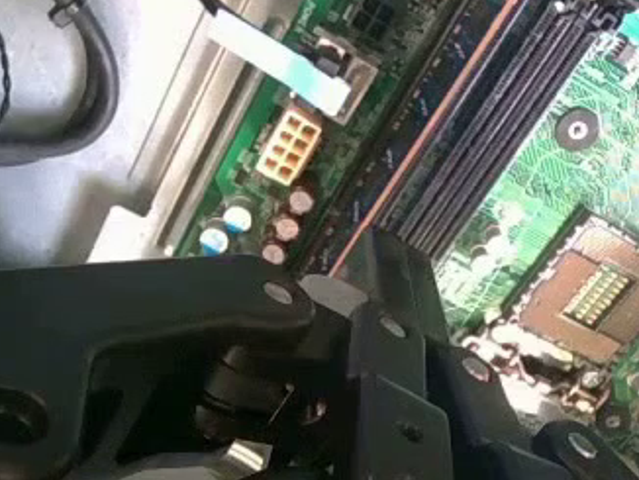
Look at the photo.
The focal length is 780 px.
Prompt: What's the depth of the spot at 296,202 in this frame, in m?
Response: Roughly 0.208 m.

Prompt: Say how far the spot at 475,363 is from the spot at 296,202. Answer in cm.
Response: Roughly 9.4 cm.

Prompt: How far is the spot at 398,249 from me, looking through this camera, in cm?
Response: Roughly 15.1 cm.

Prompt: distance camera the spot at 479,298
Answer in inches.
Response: Roughly 9.2 in.

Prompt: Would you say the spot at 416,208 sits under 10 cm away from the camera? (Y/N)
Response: N.

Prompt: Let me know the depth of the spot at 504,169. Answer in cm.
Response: Roughly 21.5 cm.

